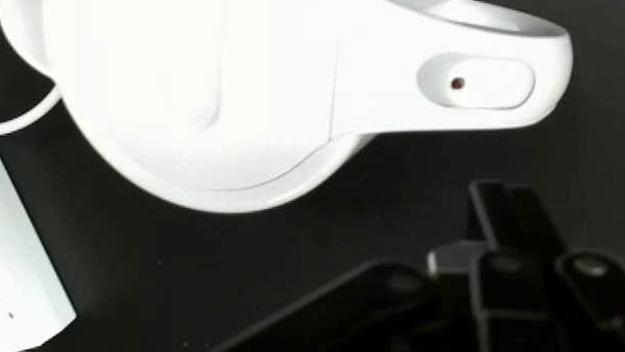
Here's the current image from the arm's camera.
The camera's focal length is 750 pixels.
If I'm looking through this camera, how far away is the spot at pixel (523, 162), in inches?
16.0 in
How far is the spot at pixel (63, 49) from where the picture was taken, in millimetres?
264 mm
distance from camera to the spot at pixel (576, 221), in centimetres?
40.7 cm
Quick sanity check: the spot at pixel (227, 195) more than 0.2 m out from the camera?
yes
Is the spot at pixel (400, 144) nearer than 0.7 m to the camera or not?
yes
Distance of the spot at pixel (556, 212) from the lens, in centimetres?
40.9 cm
